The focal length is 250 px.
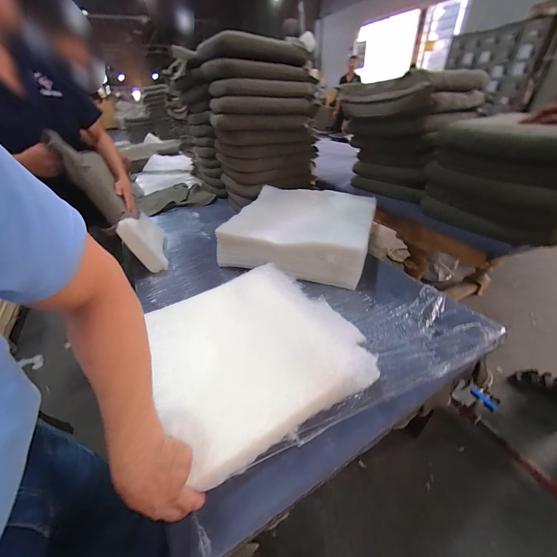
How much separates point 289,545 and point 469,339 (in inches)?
34.45

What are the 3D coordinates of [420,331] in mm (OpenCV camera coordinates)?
(393, 148, 688)

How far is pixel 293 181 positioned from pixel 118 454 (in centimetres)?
132.0

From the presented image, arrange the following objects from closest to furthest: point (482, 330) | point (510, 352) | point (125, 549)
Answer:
1. point (125, 549)
2. point (482, 330)
3. point (510, 352)

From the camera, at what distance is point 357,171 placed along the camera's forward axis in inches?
50.90

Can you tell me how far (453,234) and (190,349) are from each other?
996 mm

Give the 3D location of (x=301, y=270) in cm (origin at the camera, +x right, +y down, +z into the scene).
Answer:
(8.4, -2.8, 88.5)

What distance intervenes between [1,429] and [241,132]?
1.275 meters

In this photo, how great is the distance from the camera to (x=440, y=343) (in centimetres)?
65.2

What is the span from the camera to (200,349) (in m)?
0.610

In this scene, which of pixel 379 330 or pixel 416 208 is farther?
pixel 416 208

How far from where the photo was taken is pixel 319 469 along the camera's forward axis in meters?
0.454

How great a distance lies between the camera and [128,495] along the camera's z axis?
1.084ft

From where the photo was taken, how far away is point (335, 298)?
82.5 centimetres

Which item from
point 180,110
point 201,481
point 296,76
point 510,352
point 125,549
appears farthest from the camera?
point 180,110

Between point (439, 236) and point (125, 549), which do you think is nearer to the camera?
point (125, 549)

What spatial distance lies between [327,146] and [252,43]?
1480mm

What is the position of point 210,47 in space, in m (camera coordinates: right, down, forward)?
(-0.313, -1.064, 1.141)

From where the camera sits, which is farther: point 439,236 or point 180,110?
point 180,110

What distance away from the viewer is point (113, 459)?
12.47 inches

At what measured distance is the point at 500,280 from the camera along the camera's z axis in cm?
177.4

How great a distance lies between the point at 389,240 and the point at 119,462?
2388mm

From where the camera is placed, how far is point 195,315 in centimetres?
70.0
